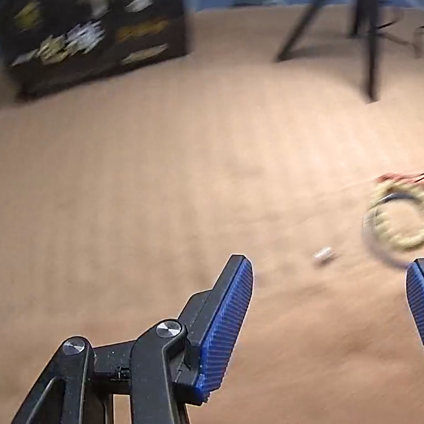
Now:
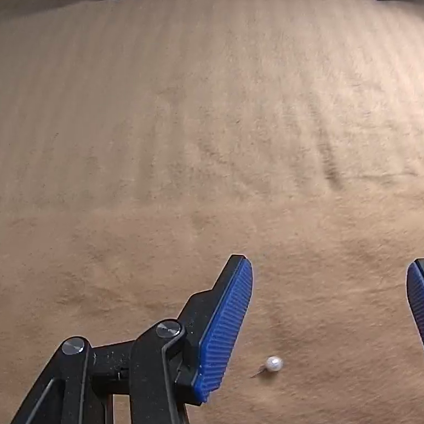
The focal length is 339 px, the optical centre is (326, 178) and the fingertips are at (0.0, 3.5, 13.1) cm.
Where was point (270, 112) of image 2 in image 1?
[147, 219]
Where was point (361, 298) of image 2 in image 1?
[229, 402]
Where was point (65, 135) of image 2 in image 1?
out of view
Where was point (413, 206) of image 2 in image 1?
[289, 304]
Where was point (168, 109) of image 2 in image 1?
[65, 222]
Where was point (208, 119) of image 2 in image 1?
[95, 231]
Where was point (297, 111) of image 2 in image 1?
[171, 215]
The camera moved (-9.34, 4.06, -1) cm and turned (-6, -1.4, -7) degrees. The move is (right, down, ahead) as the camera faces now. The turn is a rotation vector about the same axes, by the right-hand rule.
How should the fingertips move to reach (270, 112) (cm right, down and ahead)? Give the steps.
Same point in image 1: (147, 219)
Lens distortion: too large to triangulate
Depth ≈ 25.1 cm
Right of the camera ≈ -4.3 cm
Down from the camera ≈ -5.0 cm
Offset = (right, down, depth) - fingertips = (-4.3, -5.0, 25.1) - (0.0, 3.5, 13.1) = (-4.3, -8.5, 12.0) cm
Between the fingers? no
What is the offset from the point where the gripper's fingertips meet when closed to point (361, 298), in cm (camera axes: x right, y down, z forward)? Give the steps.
Same point in image 1: (229, 402)
Lens distortion: too large to triangulate
Depth ≈ 19.9 cm
Right of the camera ≈ 2.1 cm
Down from the camera ≈ 7.4 cm
Offset = (right, down, depth) - fingertips = (2.1, 7.4, 19.9) - (0.0, 3.5, 13.1) = (2.1, 3.9, 6.8) cm
Between the fingers? no
